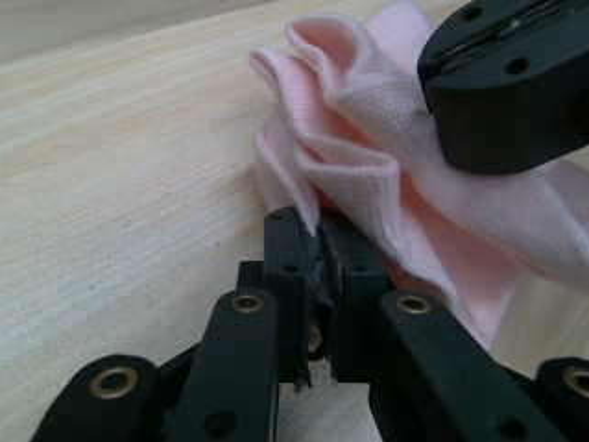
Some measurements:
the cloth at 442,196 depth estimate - 0.071m.
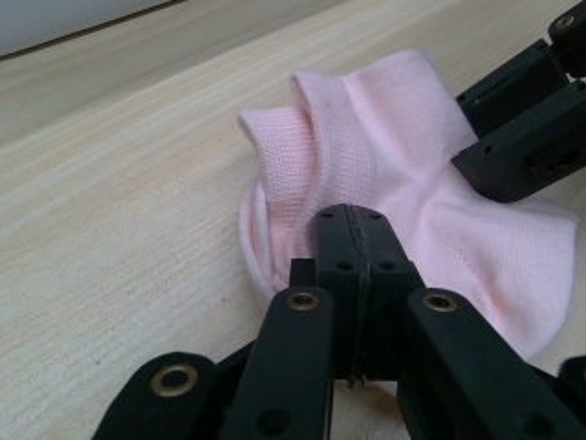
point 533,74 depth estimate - 0.119m.
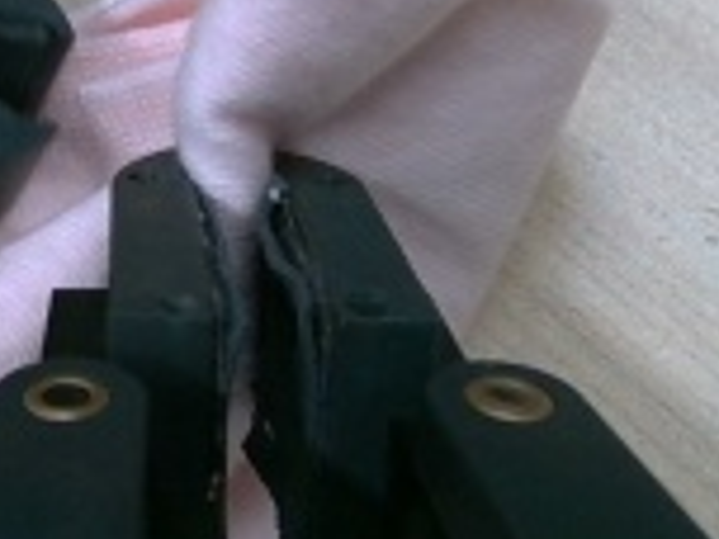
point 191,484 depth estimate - 0.073m.
